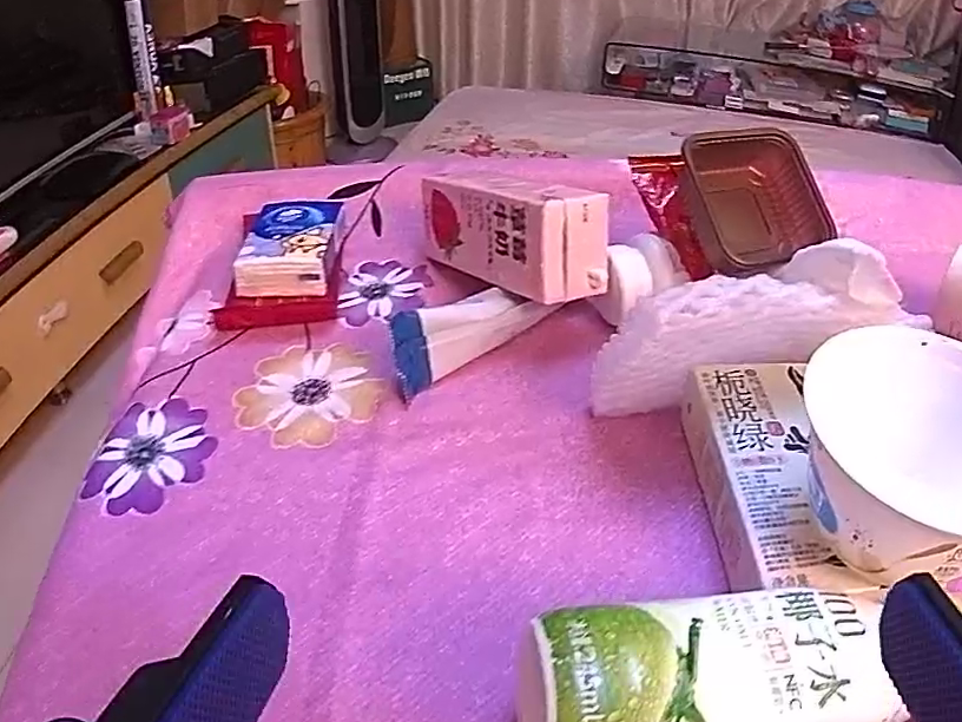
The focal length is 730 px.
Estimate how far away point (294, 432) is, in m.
0.329
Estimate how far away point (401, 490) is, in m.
0.305
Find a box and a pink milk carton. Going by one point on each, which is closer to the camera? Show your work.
Box: at (746, 426), depth ≈ 29.9 cm
Pink milk carton: at (531, 240), depth ≈ 36.2 cm
Compare the depths: 29.9 < 36.2
Answer: box
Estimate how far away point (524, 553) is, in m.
0.282
